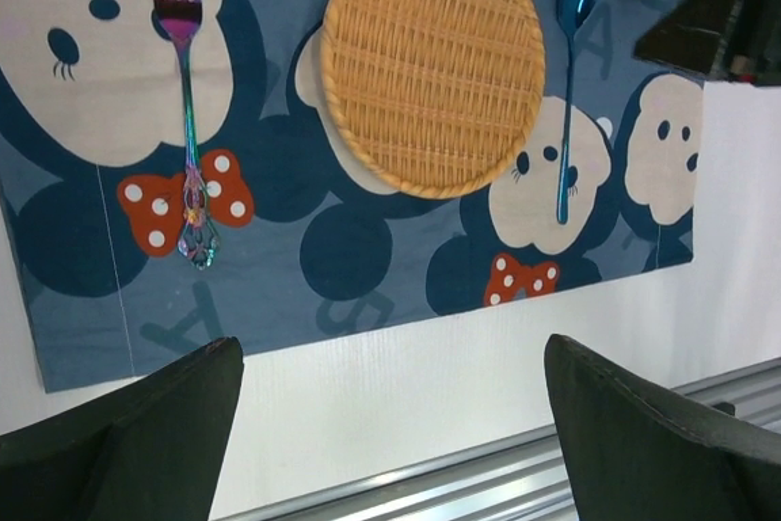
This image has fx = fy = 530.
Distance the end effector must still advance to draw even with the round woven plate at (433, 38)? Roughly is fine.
Around 29 cm
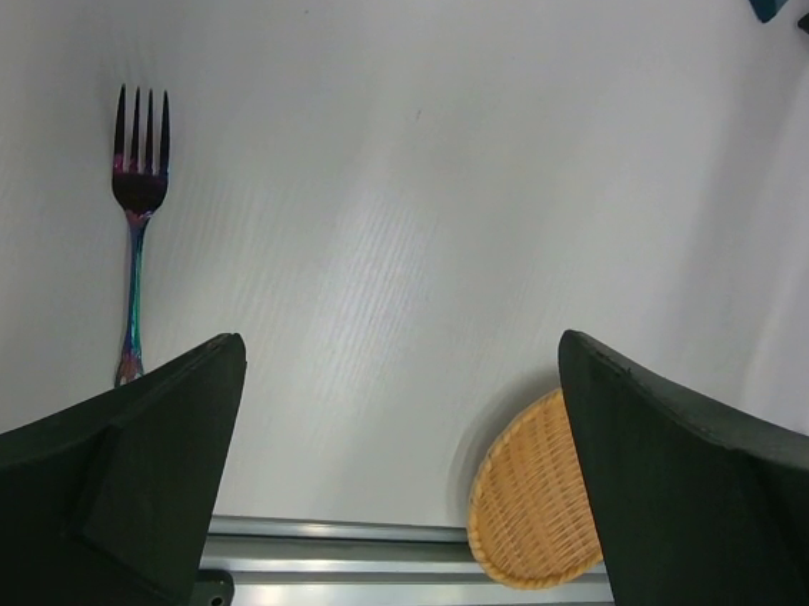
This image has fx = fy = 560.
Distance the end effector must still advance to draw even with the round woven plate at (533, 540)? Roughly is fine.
Around 4 cm
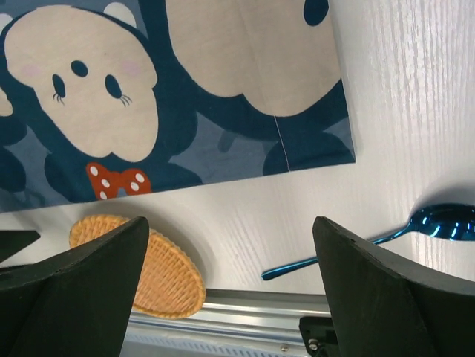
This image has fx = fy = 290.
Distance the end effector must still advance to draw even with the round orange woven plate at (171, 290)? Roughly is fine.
Around 5 cm
